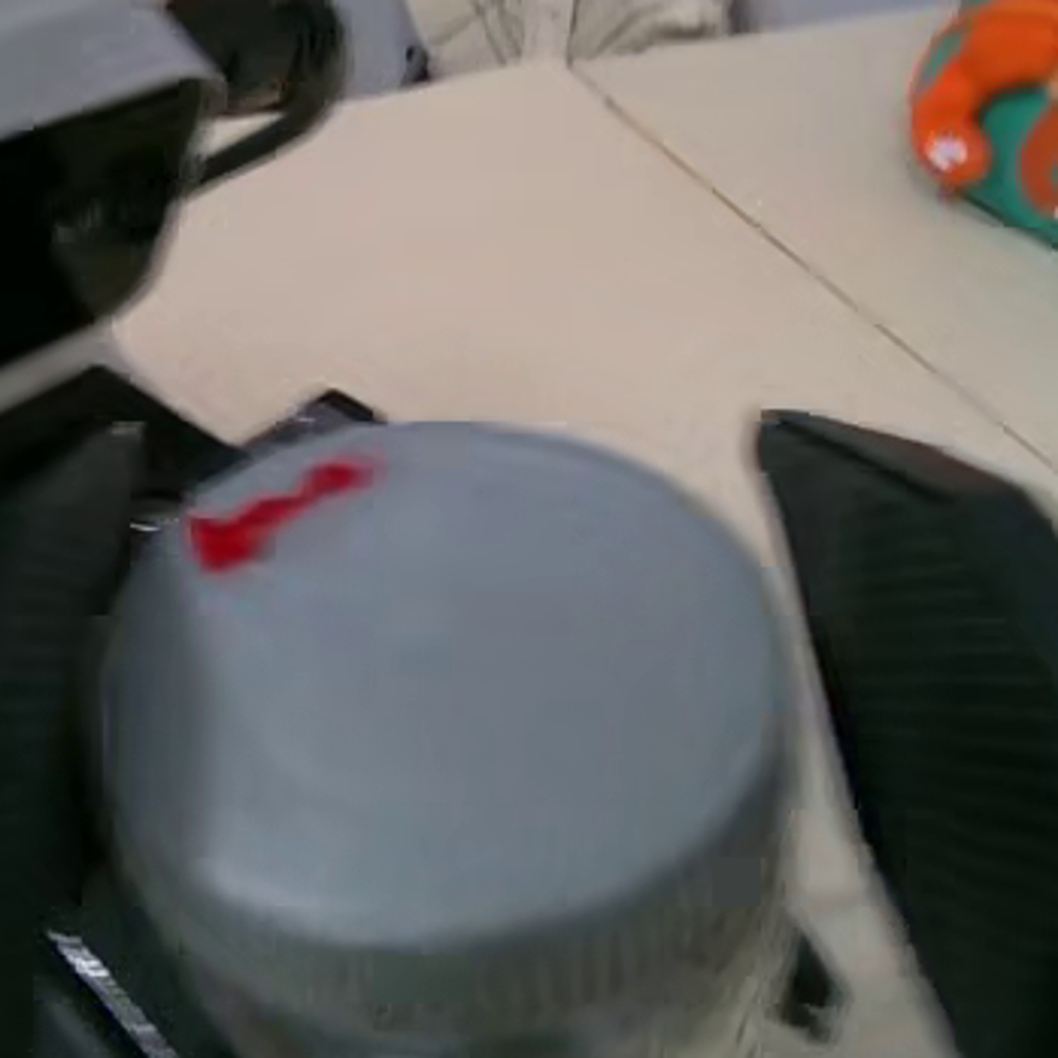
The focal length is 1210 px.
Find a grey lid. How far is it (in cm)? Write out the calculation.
Pixel: (444, 759)
Edge pixels: (104, 729), (786, 729)
Size in pixels = 786 - 104 = 682 px
Physical size ≈ 4.3 cm
Depth = focal length · physical size / size in pixels = 1210 · 4.3 / 682 = 7.6 cm
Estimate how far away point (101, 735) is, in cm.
8.0
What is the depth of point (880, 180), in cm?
53.8
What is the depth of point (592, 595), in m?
0.08
